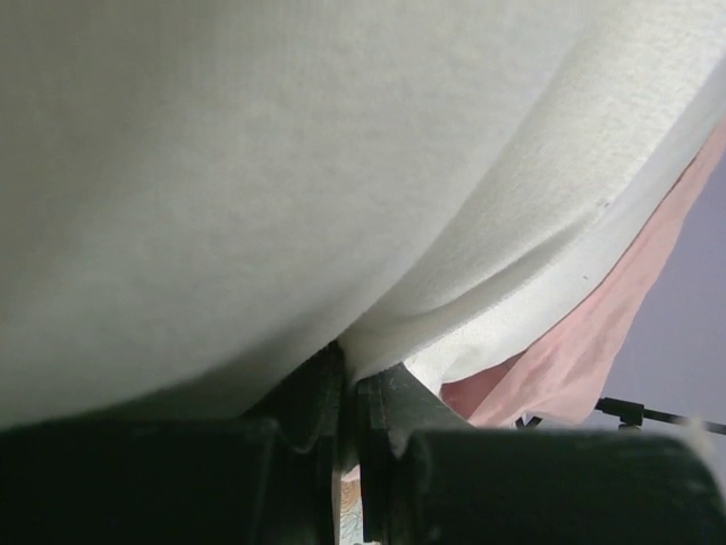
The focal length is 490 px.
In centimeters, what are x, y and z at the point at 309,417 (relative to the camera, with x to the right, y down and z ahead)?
(-0.9, 2.3, 7.9)

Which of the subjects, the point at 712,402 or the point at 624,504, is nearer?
the point at 624,504

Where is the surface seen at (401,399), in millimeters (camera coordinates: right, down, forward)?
(7, 23, 88)

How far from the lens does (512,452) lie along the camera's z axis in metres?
0.03

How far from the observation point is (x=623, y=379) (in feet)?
2.46

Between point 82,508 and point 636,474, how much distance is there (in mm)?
35

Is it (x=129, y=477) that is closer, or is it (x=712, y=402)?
(x=129, y=477)

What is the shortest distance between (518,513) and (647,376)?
32.81 inches

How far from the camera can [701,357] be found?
0.70m

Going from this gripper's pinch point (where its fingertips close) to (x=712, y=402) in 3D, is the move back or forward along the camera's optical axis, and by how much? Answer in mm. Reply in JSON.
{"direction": "forward", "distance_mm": 535}

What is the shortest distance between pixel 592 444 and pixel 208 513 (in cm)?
2.5

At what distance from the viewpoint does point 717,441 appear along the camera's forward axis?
26.45 inches

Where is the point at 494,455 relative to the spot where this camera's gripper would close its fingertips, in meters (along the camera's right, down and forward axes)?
(0.010, -0.008, -0.117)

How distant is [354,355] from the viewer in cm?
10.9

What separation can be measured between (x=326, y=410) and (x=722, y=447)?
80.5cm

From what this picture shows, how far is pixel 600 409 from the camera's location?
21.47 inches

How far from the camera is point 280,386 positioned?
95 mm

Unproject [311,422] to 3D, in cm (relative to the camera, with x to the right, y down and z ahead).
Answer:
(-0.8, 2.3, 7.5)

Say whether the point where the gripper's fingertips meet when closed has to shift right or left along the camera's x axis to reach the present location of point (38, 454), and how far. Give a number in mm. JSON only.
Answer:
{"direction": "left", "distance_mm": 20}

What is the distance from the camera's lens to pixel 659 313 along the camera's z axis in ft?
2.44

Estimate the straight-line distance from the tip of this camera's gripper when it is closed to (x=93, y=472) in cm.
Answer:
11.9

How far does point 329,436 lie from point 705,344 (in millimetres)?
817

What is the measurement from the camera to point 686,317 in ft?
2.38

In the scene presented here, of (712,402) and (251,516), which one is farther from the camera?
(712,402)
